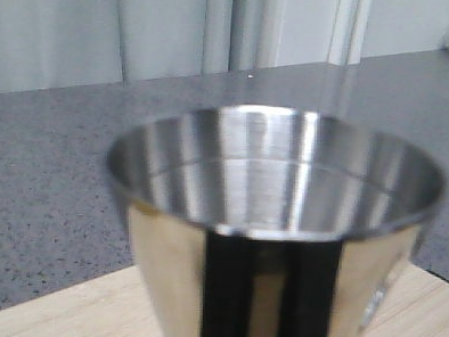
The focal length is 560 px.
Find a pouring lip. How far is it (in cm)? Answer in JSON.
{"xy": [425, 213], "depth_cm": 7.2}
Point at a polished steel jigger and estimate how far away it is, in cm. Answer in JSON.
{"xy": [276, 219], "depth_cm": 9.8}
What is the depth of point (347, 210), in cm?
9.4
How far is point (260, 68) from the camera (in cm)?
74.2
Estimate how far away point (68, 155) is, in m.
0.42
